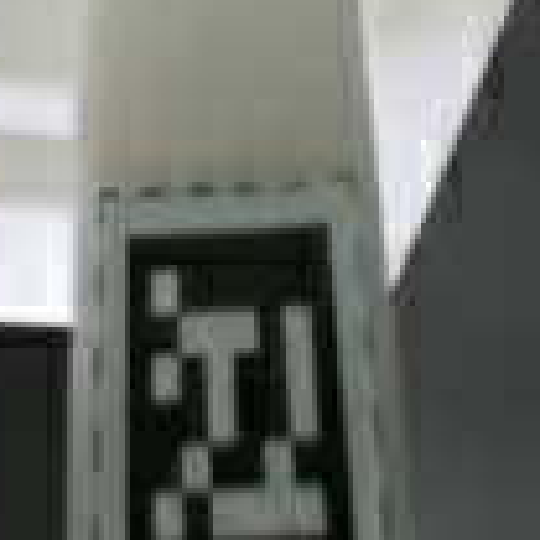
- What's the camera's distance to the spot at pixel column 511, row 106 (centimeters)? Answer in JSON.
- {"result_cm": 18.1}
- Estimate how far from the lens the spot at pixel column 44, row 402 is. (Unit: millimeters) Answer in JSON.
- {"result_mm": 211}
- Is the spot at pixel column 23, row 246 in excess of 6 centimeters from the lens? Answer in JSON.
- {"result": true}
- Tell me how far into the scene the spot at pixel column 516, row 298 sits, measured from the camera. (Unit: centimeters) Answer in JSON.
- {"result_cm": 21.7}
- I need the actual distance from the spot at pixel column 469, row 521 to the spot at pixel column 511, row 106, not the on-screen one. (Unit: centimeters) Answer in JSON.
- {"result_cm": 11.9}
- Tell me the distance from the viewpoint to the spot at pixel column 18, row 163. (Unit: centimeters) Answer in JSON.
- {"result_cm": 13.2}
